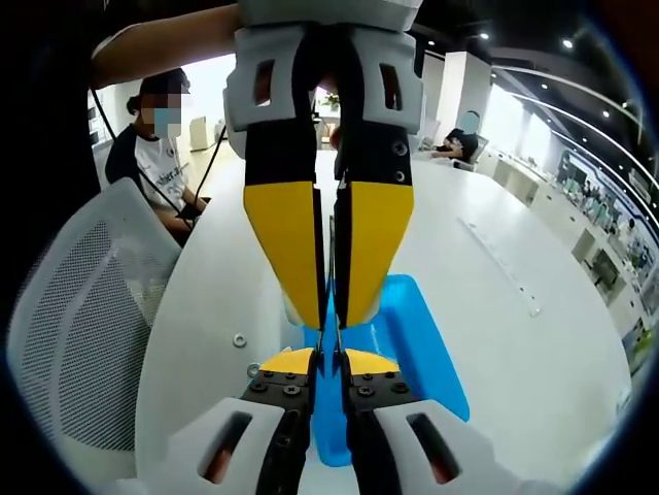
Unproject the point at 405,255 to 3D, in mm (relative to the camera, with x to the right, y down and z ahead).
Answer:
(117, 5, 337)

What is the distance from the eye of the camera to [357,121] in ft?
0.203

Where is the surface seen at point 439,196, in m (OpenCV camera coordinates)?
(0.299, -0.155, 0.544)

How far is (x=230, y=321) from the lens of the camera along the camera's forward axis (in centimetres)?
22.0

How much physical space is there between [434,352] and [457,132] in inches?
96.54

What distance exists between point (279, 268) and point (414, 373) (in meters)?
0.198

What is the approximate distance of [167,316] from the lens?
0.207m

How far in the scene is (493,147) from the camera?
2454mm

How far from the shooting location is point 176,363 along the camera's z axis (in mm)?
166

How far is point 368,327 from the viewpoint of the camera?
230 mm

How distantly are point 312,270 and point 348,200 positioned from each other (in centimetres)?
2.3

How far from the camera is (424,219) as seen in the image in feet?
1.424

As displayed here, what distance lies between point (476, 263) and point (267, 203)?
1.309ft

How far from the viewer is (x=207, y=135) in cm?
314.8

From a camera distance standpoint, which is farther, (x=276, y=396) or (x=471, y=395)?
(x=471, y=395)

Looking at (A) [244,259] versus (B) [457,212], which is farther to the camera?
(B) [457,212]

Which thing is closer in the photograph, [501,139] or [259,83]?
[259,83]

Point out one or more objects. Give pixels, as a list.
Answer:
- tweezers [332,299]
